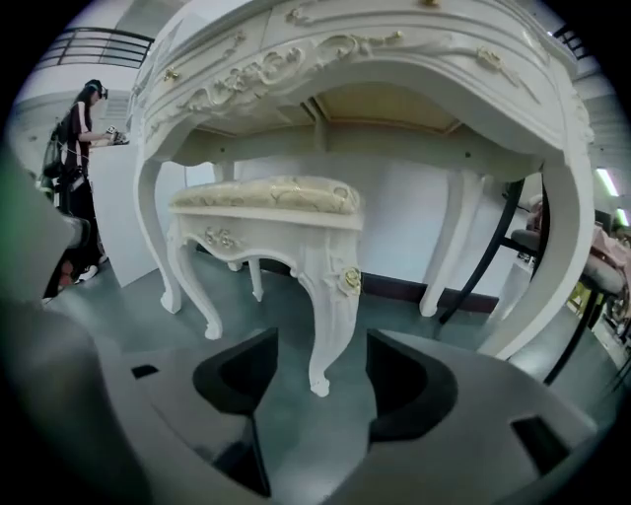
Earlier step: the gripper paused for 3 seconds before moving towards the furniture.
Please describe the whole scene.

A wide-angle view from a gripper shows an ornate white table with curved legs and a matching cushioned seat tucked beneath it. A person in dark clothes with a backpack stands on the left by a white counter. The floor is grey-green, and there are dark chair legs and some pink fabric on the right.

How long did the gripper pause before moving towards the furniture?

It paused for 3 seconds.

How much distance lies between pixel (211, 142) and pixel (260, 301), point to point, in cm? Round it.

68 centimeters or so.

What distance is the stool at pixel (265, 213) from the camera at, in cm? Round it.

It's 14 centimeters away.

Determine the distance from the stool at pixel (265, 213) to pixel (199, 254). I need it in cm. Round it.

Somewhere around 100 centimeters.

the depth at pixel (226, 185), in cm? Round it.

Its depth is about 15 centimeters.

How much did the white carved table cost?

Can't tell from the photo.

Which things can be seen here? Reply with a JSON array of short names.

["white carved table", "white cushioned stool", "person with backpack", "white counter", "dark chair legs", "pink fabric", "black railing", "ceiling lights", "gripper jaws"]

